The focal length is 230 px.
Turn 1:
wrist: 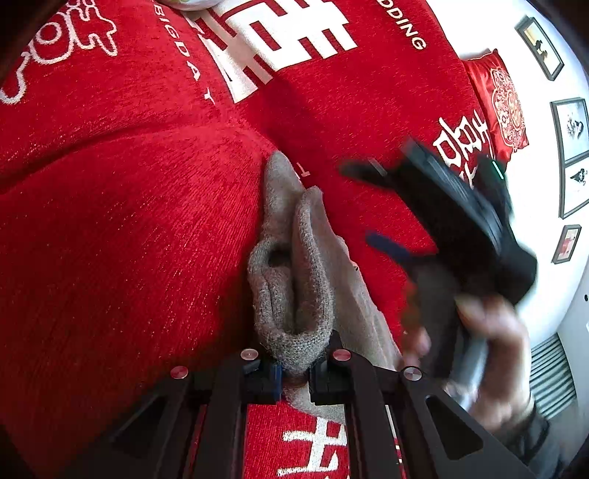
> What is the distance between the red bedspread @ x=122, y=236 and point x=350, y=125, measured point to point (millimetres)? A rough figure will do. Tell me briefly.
Looks like 386 mm.
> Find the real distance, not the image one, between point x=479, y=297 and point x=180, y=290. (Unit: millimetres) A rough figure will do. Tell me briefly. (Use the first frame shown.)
roughly 162 mm
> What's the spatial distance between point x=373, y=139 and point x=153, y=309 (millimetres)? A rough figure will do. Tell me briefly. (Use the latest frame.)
That's roughly 414 mm.
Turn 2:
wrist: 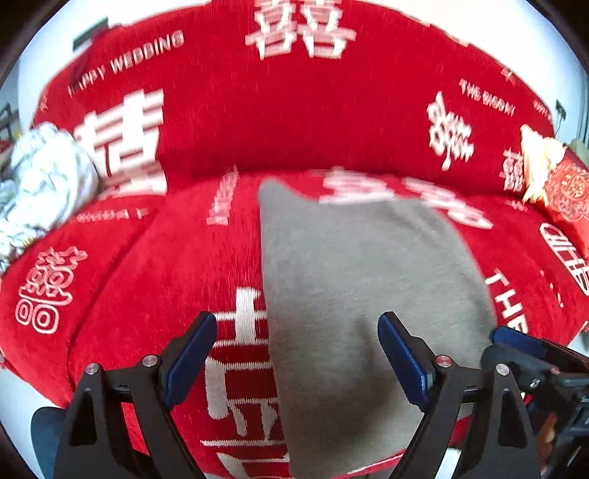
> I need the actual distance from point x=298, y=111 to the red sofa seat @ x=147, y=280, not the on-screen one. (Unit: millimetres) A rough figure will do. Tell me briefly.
About 422 mm.
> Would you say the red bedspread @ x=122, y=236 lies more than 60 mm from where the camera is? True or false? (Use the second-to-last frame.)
true
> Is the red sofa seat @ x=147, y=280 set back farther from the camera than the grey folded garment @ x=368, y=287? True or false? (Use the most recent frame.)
true
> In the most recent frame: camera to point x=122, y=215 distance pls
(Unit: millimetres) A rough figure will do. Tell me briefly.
I'd say 363 mm.
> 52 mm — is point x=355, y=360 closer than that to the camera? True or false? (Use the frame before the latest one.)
false
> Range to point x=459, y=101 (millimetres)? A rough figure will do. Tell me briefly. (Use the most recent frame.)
It's 420 mm away.
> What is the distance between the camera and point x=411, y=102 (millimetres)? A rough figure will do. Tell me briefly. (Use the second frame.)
Maybe 414 mm.
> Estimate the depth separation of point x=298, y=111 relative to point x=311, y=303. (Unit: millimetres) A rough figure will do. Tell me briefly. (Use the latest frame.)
Looks like 267 mm.
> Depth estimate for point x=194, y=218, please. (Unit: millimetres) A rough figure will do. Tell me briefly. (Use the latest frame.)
It's 327 mm away.
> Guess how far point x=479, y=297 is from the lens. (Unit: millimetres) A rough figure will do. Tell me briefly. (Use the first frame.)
Maybe 103 mm.
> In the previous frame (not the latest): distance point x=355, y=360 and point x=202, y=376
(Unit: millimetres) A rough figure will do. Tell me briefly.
That's roughly 57 mm.
